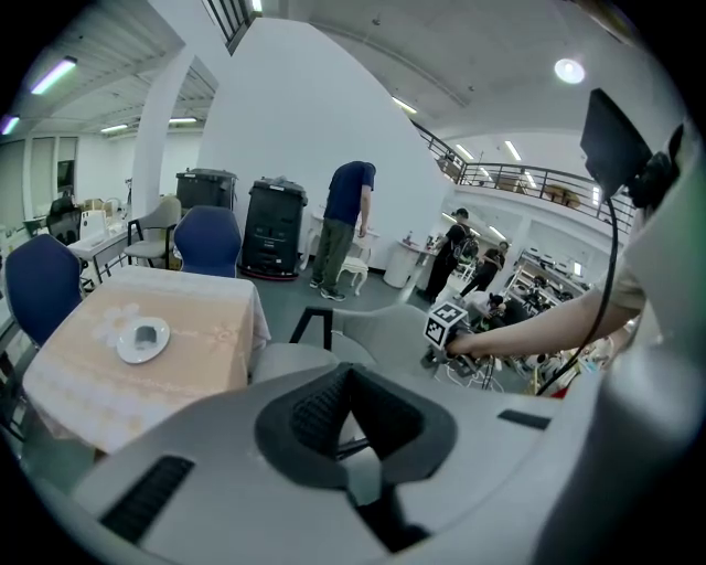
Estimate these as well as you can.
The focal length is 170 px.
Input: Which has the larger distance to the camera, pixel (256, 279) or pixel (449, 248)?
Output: Pixel (449, 248).
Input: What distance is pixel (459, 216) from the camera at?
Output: Around 7.1ft.
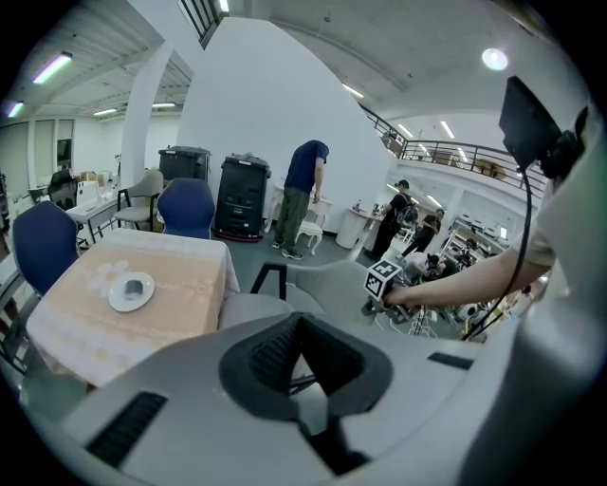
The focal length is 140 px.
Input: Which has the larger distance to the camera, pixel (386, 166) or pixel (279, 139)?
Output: Pixel (386, 166).
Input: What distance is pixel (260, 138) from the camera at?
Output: Around 6.1ft.
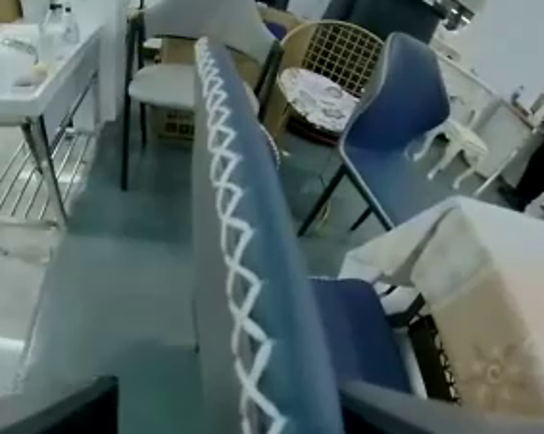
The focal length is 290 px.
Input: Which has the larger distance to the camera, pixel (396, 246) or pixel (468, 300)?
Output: Pixel (396, 246).
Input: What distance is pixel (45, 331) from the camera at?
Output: Around 2.1ft.
